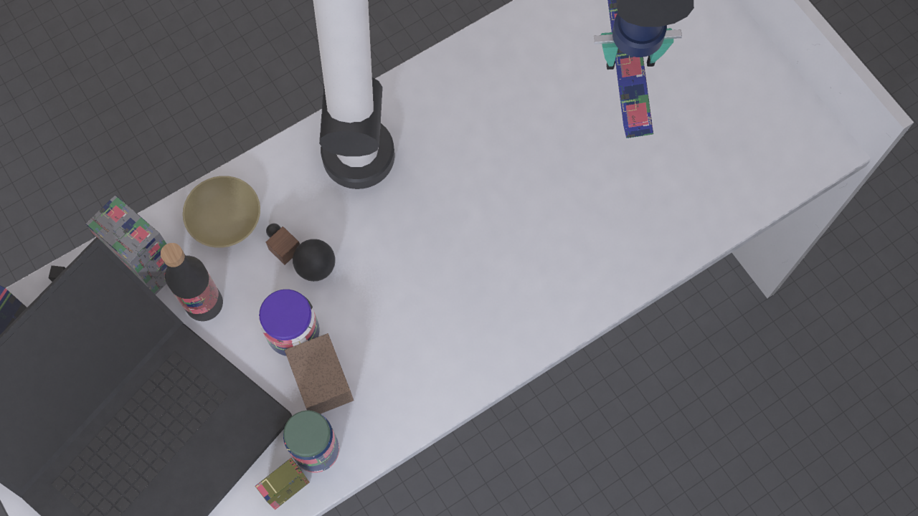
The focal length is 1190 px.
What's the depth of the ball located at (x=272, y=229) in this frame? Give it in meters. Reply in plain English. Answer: The depth is 1.9 m.
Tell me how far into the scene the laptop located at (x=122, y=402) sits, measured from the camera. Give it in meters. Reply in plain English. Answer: Its depth is about 1.8 m.
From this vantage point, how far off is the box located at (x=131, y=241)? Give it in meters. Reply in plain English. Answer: Around 1.7 m.
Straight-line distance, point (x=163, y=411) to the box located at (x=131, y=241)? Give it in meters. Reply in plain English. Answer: My estimate is 0.3 m.
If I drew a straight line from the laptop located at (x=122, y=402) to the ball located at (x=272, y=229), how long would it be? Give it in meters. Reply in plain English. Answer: They're about 0.4 m apart.
